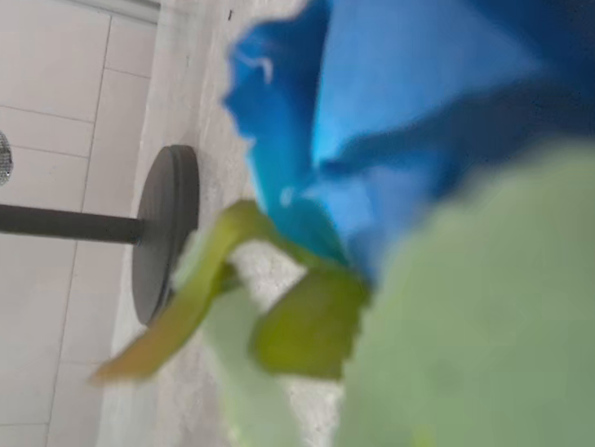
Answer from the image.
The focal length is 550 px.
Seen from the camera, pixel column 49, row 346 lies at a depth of 63.5 cm.
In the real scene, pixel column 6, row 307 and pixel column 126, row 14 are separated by 32.0 cm, point to point.
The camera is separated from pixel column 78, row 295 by 64.1 cm.
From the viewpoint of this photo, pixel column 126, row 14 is 61.7 cm away.
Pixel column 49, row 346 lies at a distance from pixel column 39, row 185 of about 16.2 cm.
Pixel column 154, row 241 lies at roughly 37.2 cm from the camera.
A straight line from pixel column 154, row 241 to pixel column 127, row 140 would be 30.4 cm long.
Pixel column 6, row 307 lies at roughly 61.5 cm from the camera.
